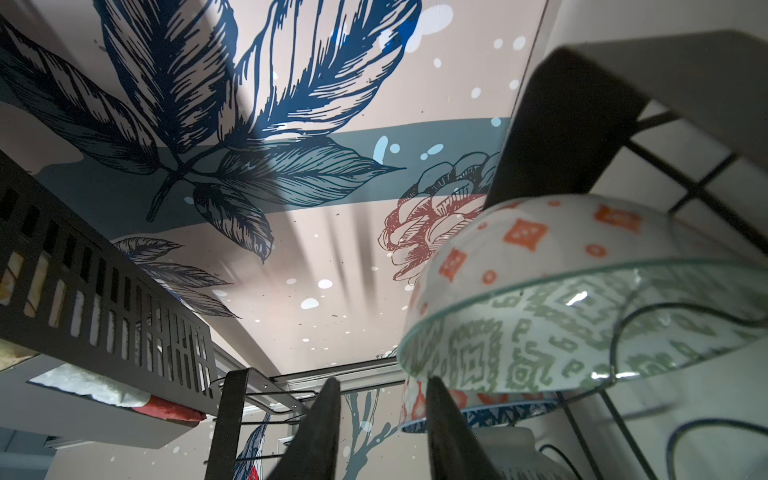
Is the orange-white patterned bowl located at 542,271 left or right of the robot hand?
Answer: right
